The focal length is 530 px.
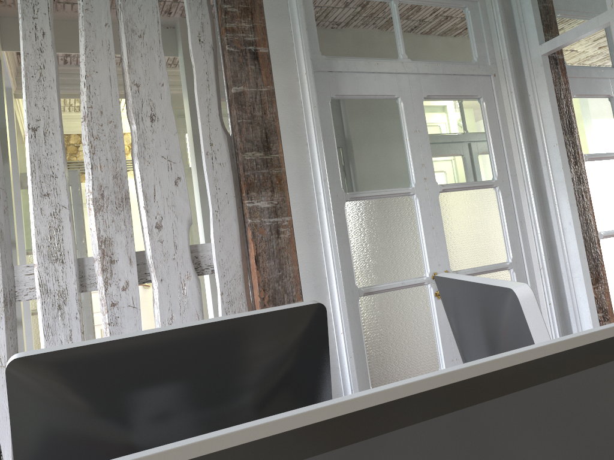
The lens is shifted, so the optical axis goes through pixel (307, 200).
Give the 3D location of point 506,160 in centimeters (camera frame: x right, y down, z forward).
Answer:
(102, -20, 270)

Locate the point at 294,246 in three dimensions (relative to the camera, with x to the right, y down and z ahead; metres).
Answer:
(-0.05, 0.18, 2.10)

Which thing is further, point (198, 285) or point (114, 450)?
point (198, 285)

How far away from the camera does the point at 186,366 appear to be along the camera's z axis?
31.4 inches

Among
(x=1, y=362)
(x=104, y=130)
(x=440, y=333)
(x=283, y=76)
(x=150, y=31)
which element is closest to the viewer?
(x=1, y=362)

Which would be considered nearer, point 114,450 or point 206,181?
point 114,450

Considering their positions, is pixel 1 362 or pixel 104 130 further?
pixel 104 130

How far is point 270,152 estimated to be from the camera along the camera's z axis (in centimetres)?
212

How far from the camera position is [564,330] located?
104 inches

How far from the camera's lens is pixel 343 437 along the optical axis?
0.27 metres

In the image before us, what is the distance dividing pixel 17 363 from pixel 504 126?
2.52m

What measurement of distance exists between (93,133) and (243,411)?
1382mm

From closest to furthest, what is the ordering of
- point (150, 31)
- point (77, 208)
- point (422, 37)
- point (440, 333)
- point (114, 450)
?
point (114, 450) < point (150, 31) < point (440, 333) < point (422, 37) < point (77, 208)

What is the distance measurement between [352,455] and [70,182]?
13.6ft

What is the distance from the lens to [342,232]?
225cm

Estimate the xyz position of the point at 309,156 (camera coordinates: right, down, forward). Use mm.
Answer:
(11, -183, 2189)

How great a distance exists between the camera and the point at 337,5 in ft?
8.01

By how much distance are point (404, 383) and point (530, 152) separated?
268cm

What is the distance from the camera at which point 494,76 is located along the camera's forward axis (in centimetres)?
274

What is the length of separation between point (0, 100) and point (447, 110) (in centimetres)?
251

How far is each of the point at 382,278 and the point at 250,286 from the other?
60 centimetres

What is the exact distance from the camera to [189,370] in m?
0.80

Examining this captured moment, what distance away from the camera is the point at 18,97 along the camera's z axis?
405 centimetres
